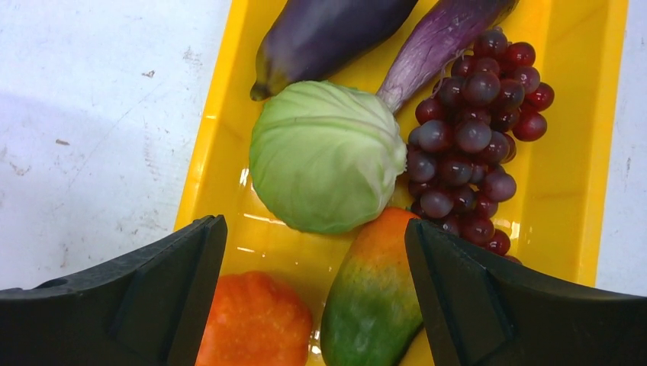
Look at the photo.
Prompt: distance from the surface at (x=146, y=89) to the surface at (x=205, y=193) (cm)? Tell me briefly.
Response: Taking depth into account, the surface at (x=146, y=89) and the surface at (x=205, y=193) are 13.4 cm apart.

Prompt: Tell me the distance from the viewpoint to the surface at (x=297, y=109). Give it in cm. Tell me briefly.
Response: Along the camera's viewing axis, the surface at (x=297, y=109) is 18.3 cm out.

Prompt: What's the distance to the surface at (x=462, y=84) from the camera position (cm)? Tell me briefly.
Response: The range from the camera to the surface at (x=462, y=84) is 20.8 cm.

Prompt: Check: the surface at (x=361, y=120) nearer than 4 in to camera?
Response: No.

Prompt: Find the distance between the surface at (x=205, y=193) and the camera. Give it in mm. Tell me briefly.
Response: Along the camera's viewing axis, the surface at (x=205, y=193) is 205 mm out.

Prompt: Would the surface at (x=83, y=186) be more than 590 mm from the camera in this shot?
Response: No.

